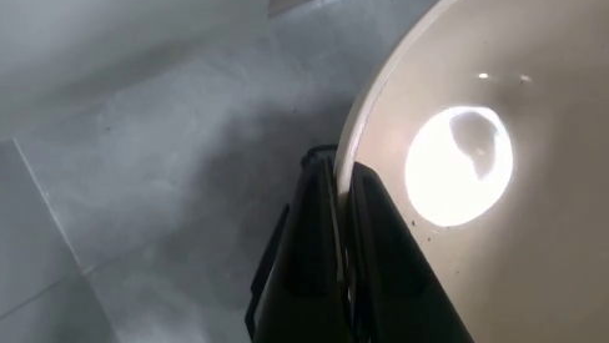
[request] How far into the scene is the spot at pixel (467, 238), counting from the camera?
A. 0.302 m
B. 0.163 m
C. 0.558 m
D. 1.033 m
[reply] B. 0.163 m
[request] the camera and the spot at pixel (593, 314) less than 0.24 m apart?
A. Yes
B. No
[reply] A. Yes
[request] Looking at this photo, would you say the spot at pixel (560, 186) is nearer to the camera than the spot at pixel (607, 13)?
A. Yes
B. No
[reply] B. No
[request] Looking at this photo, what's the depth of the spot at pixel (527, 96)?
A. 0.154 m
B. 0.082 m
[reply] A. 0.154 m
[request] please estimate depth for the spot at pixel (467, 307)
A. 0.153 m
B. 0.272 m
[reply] A. 0.153 m
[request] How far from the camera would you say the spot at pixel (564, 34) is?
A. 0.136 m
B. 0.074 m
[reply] A. 0.136 m
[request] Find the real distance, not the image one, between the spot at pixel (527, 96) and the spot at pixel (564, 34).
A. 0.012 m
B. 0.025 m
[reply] B. 0.025 m
